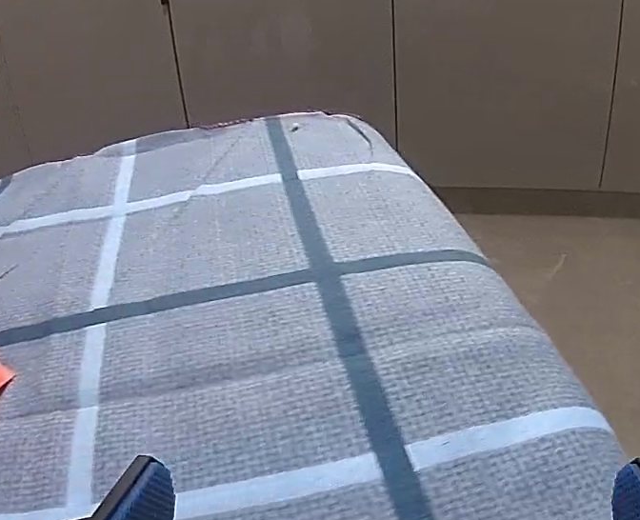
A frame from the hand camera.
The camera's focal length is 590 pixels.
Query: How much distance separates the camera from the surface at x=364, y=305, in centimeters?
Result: About 24.2 cm.
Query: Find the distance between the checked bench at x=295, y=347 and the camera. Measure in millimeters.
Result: 227 mm.
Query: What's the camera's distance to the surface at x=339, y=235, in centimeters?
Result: 28.9 cm from the camera.
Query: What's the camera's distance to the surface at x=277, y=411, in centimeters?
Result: Its depth is about 19.9 cm.
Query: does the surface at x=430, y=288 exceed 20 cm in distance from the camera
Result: Yes.
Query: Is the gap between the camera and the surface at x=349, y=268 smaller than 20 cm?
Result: No.
